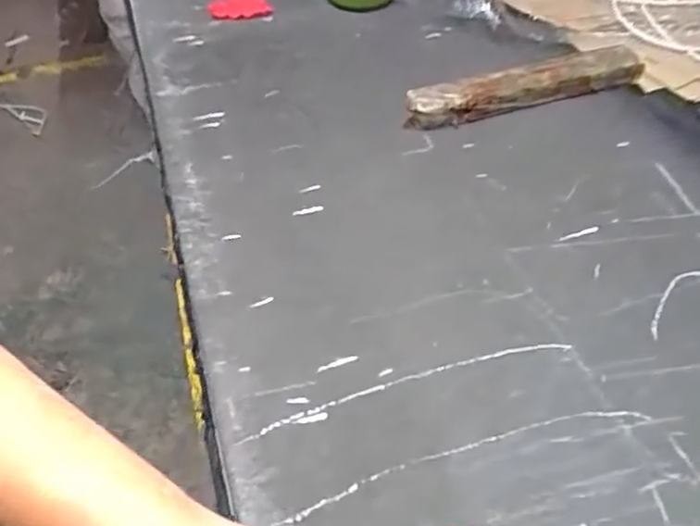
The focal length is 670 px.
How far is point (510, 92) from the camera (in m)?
0.71
